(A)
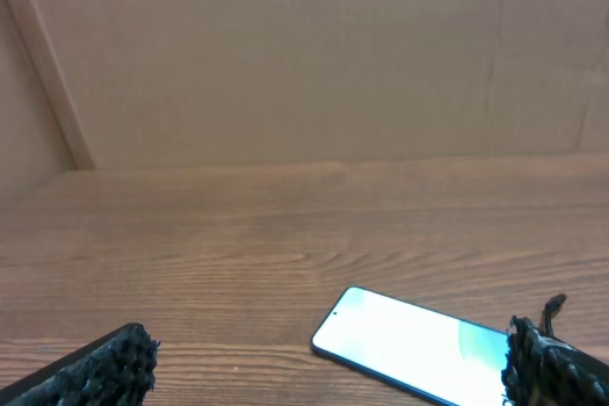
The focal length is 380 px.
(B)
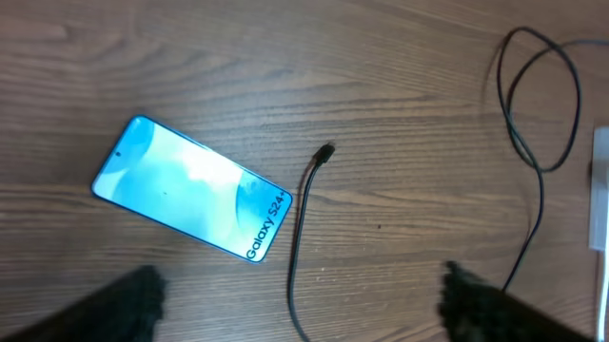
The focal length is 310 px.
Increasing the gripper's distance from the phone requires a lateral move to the right.
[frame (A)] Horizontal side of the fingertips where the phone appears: right
